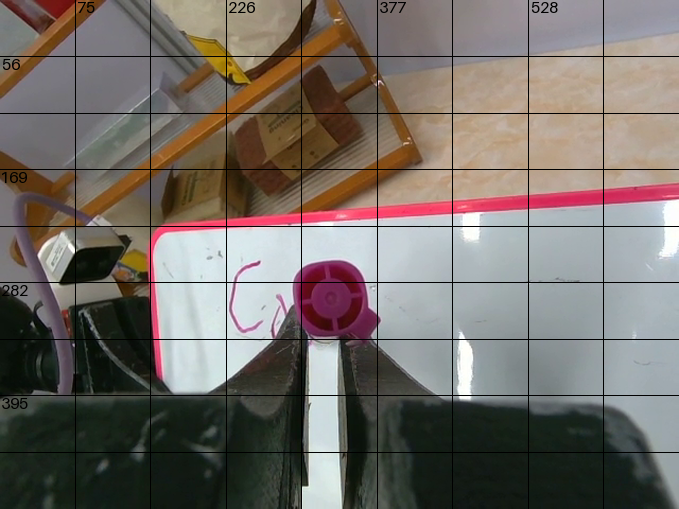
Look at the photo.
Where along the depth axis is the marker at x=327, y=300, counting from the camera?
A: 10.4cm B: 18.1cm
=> A
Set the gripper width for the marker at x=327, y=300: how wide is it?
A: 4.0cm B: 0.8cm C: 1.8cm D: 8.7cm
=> C
